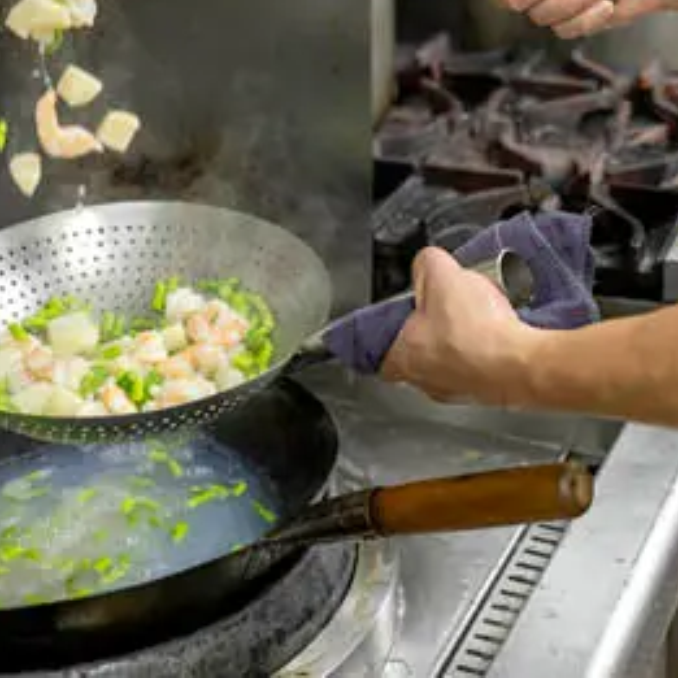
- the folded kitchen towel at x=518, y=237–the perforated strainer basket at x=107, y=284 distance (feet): 1.1
